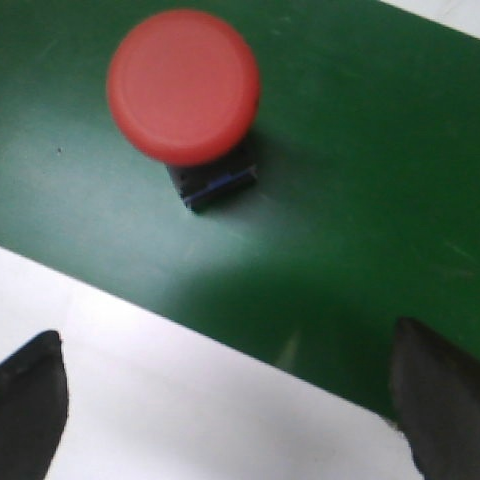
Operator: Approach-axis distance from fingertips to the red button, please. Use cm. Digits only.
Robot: 1.6
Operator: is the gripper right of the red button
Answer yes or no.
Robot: yes
